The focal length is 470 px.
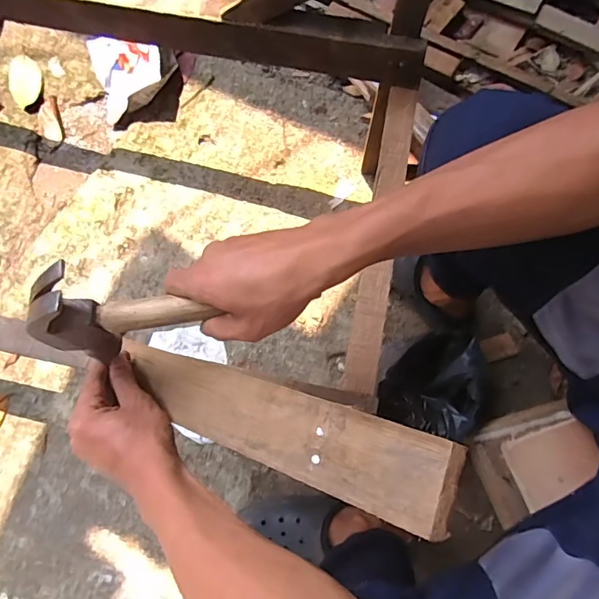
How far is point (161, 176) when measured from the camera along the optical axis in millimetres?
906

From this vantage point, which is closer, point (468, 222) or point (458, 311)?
point (468, 222)

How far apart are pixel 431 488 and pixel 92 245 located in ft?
2.593

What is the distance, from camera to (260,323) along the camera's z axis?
0.324 metres

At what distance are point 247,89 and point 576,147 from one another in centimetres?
79.4

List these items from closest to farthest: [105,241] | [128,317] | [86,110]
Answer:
[128,317] → [105,241] → [86,110]

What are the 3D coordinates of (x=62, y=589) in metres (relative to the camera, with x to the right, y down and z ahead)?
(-0.364, 0.445, 0.717)

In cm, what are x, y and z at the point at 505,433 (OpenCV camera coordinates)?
(30.6, 19.9, 69.5)

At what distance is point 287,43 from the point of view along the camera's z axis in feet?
2.009

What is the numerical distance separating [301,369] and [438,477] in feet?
1.776

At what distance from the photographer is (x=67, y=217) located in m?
0.899

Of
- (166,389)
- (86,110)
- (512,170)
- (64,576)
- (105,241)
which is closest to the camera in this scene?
(512,170)

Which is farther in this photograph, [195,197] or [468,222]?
[195,197]

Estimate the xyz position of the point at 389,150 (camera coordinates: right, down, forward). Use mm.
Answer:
(118, -196, 615)

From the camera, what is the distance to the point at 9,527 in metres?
0.746

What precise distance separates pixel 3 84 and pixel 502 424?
45.50 inches

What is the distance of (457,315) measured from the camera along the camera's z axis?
0.786 m

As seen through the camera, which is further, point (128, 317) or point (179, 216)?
point (179, 216)

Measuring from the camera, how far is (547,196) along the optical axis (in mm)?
289

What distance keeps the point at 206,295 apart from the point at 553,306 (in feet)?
0.997

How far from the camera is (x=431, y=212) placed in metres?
0.296

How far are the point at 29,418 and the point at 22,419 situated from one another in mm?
11

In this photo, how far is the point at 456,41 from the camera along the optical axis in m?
0.946
